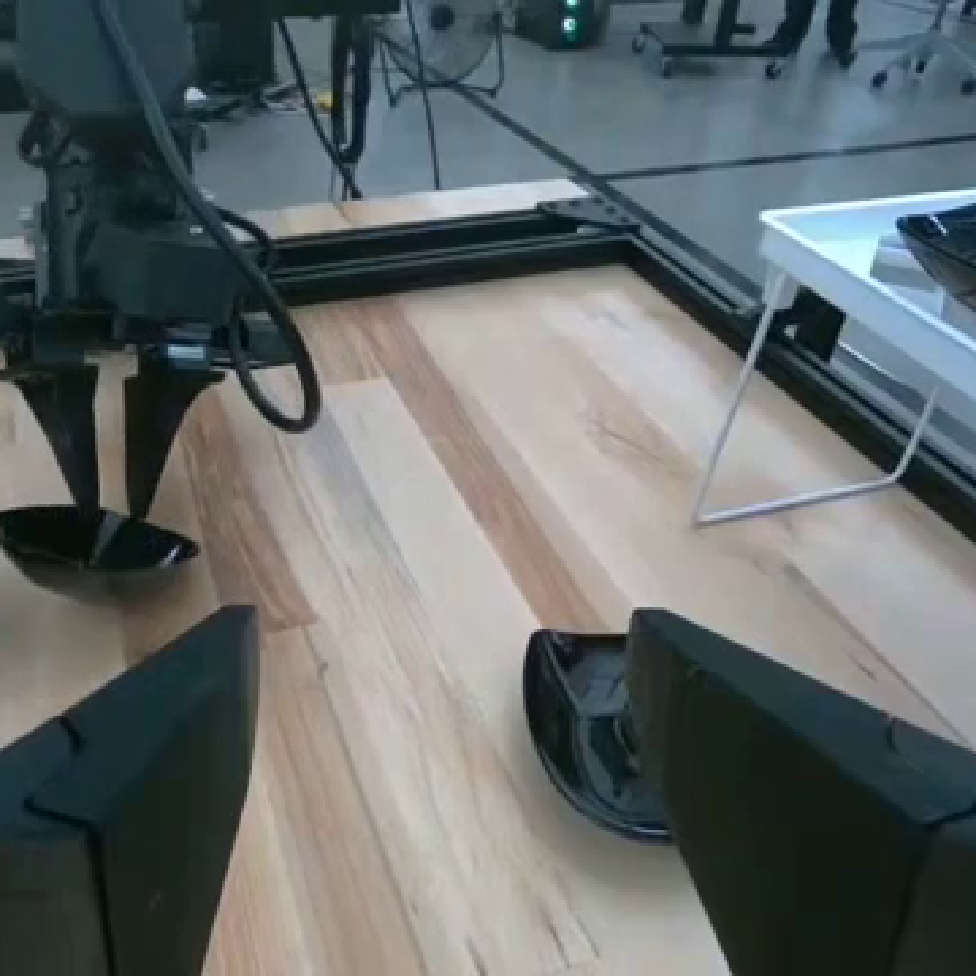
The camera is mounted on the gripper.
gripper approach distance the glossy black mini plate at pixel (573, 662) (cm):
20.0
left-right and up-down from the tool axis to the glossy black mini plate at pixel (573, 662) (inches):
2.8 right, then 4.9 down
